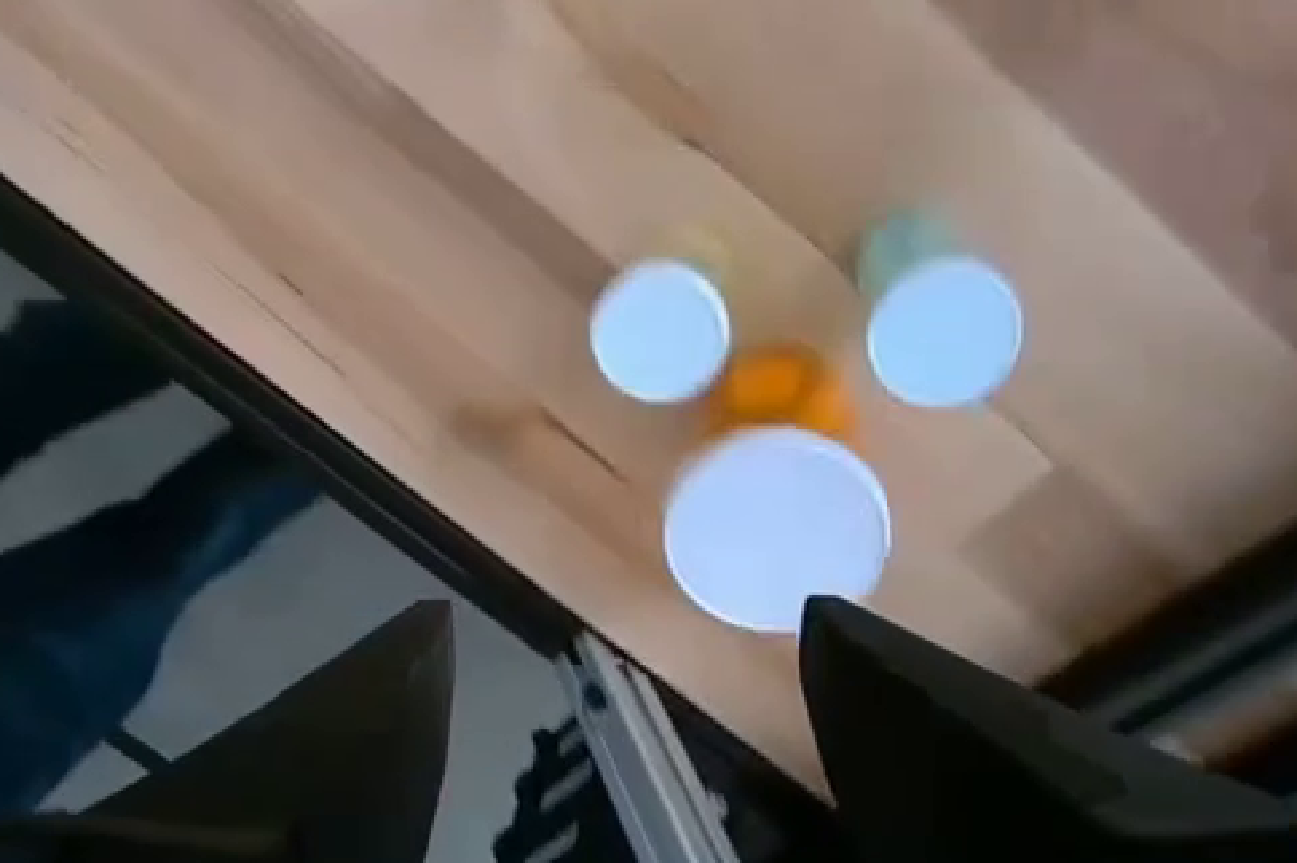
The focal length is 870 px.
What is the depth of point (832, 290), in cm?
21.7
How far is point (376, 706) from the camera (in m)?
0.075
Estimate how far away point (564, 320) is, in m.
0.235
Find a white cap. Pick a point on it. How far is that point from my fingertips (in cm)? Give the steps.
Where the fingertips would meet: at (641, 629), depth ≈ 10.9 cm
White cap: at (781, 507), depth ≈ 17.3 cm
Ahead = object depth − fingertip depth = 17.3 − 10.9 = 6.4 cm
Right of the fingertips ≈ 3.4 cm
Down from the fingertips ≈ -1.3 cm
Distance = √(ahead² + right² + down²) = √(6.4² + 3.4² + (-1.3)²) = 7.4 cm
